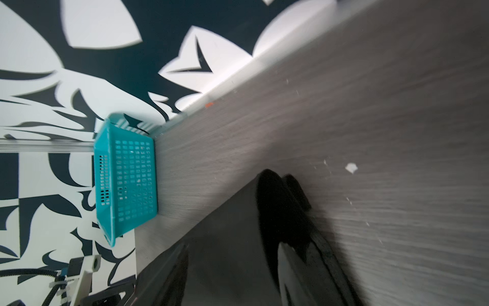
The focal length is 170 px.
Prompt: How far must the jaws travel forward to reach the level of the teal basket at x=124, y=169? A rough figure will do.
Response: roughly 27 centimeters

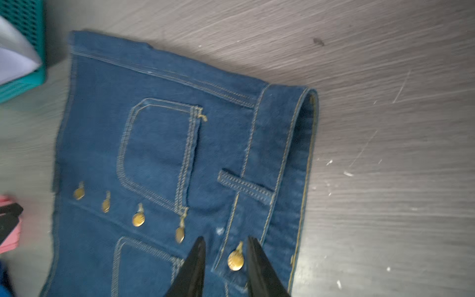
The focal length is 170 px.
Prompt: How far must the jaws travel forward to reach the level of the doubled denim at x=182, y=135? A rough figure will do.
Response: roughly 14 centimeters

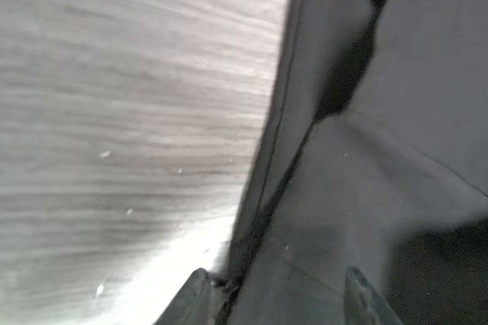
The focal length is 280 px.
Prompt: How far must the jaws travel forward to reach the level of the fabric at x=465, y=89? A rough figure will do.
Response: roughly 9 centimeters

